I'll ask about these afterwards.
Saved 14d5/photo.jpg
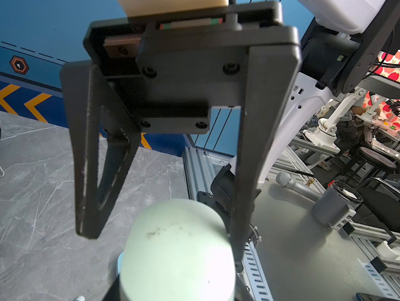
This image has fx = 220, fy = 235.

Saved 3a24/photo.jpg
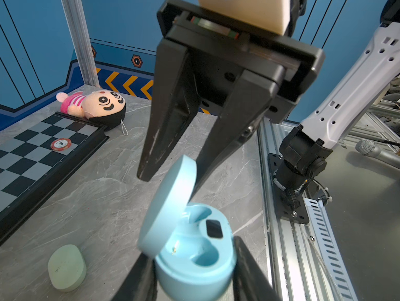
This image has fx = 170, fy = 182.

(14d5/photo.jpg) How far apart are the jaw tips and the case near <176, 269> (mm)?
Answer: ~25 millimetres
